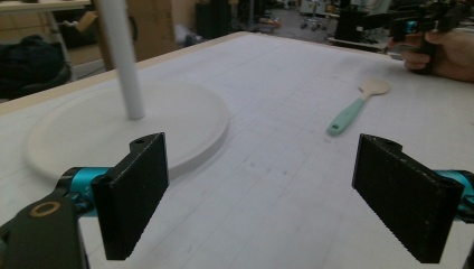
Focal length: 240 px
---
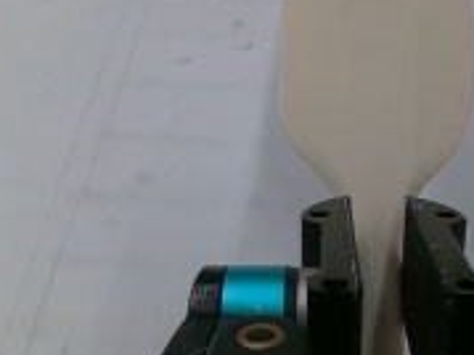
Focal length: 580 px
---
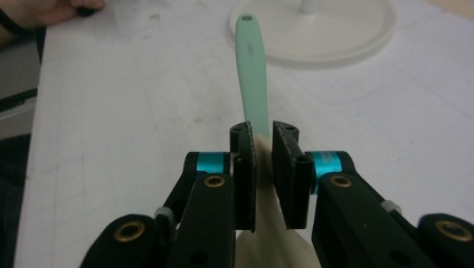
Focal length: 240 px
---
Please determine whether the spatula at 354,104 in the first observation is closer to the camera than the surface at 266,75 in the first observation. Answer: Yep
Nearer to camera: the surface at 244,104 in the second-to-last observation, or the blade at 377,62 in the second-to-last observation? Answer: blade at 377,62 in the second-to-last observation
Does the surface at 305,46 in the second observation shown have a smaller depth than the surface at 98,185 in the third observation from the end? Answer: Nope
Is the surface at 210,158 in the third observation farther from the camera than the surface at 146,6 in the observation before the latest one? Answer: Nope
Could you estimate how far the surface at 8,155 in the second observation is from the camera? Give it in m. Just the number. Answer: 0.180
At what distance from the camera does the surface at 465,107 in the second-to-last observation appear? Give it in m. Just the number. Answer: 0.101
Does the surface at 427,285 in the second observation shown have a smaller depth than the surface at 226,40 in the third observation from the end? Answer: Yep
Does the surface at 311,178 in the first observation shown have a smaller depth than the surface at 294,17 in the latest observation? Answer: Yep
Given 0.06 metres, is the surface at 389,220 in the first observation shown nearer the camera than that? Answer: Nope
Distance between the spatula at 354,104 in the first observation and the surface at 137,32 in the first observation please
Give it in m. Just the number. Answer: 1.745
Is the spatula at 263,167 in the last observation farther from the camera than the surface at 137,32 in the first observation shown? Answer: Nope
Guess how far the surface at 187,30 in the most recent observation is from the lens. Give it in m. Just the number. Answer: 0.338
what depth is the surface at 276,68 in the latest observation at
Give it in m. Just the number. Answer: 0.267
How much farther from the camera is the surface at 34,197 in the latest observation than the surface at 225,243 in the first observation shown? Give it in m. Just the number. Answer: 0.039
